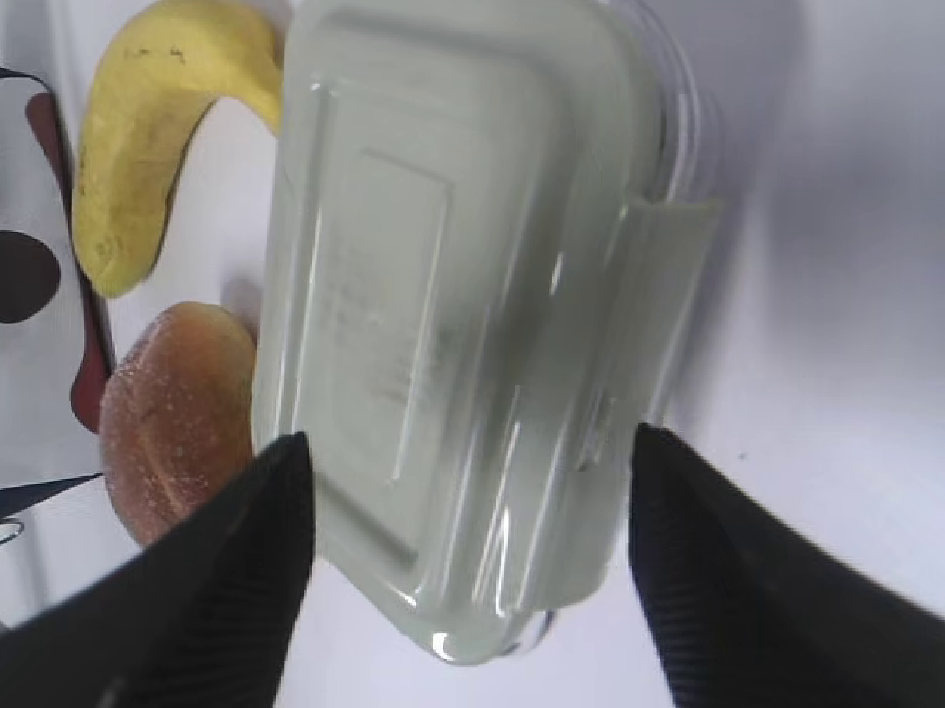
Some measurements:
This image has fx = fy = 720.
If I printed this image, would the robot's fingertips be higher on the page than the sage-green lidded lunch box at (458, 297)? No.
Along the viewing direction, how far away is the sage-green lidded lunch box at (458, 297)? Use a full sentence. The z-distance from the camera to the sage-green lidded lunch box at (458, 297) is 0.142 metres.
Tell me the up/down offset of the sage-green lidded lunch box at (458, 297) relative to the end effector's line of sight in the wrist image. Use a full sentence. Looking through the wrist camera, the vertical separation between the gripper's forward line and the sage-green lidded lunch box at (458, 297) is 0.020 metres up.
